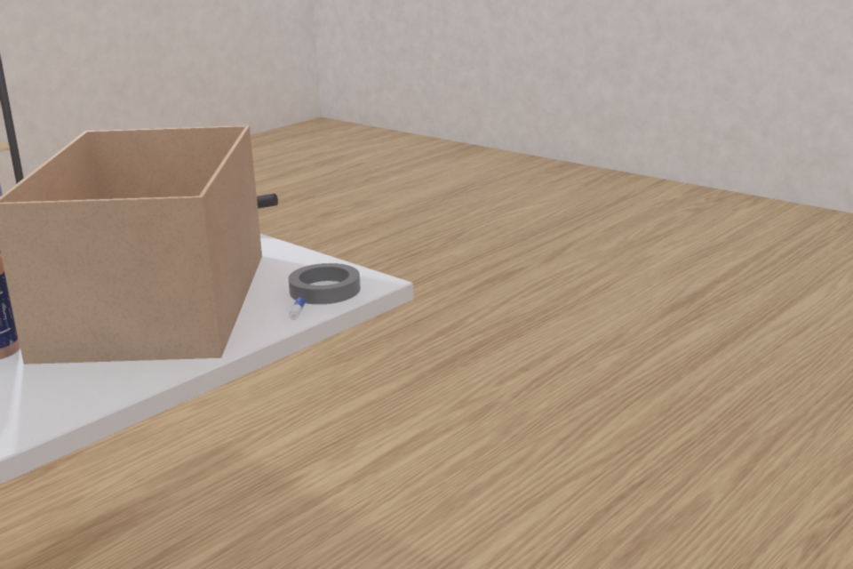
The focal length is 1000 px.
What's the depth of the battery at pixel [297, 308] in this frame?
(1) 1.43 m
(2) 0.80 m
1
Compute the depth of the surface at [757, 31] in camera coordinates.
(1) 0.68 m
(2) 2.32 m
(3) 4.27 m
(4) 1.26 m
3
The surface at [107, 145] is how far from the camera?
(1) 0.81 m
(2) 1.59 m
2
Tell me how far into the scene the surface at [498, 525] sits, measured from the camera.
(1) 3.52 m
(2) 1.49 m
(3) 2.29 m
3
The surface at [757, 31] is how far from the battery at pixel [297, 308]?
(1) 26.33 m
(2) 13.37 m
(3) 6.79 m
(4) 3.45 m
4
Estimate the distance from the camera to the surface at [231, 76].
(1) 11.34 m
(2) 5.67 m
2
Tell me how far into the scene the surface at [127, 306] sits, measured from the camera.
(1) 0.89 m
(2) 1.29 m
2
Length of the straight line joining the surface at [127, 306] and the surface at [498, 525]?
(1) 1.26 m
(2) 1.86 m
1
